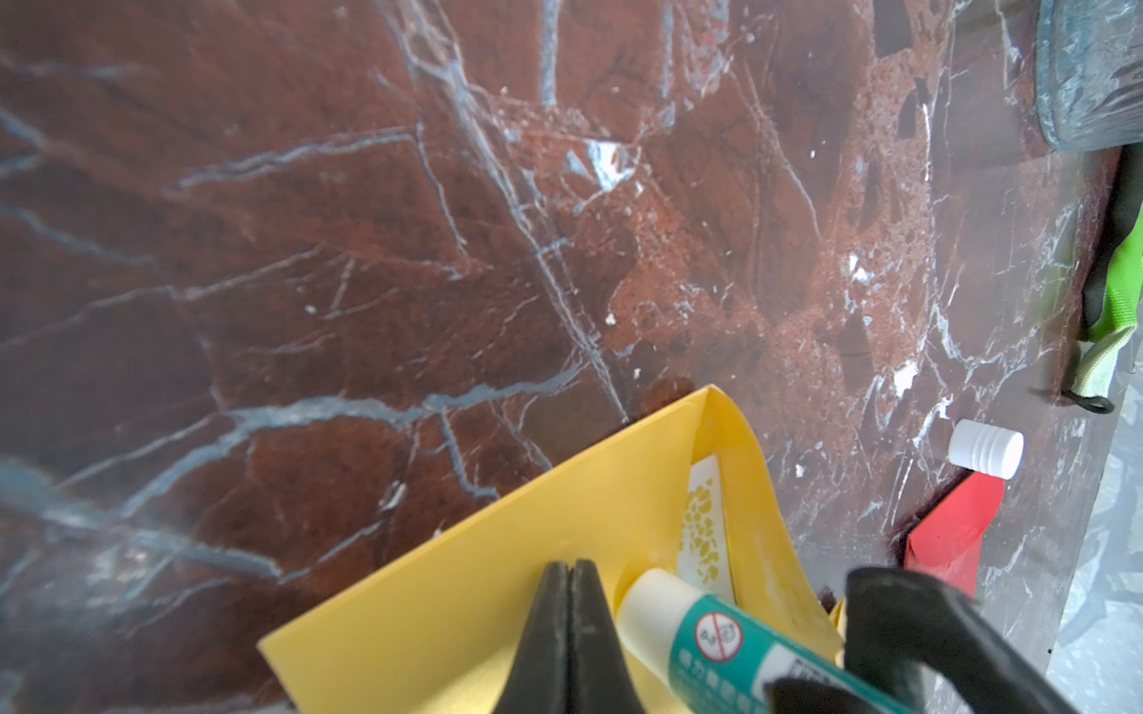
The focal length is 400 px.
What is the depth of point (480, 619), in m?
0.09
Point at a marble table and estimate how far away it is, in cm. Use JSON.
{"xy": [371, 248], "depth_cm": 7.0}
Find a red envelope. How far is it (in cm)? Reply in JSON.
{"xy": [946, 531], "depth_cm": 21.4}
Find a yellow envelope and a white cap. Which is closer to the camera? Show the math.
Yellow envelope: pixel (496, 557), depth ~ 8.9 cm
White cap: pixel (986, 448), depth ~ 20.3 cm
Comparison: 8.9 < 20.3
Answer: yellow envelope
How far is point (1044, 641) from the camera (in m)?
0.43
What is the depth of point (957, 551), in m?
0.22
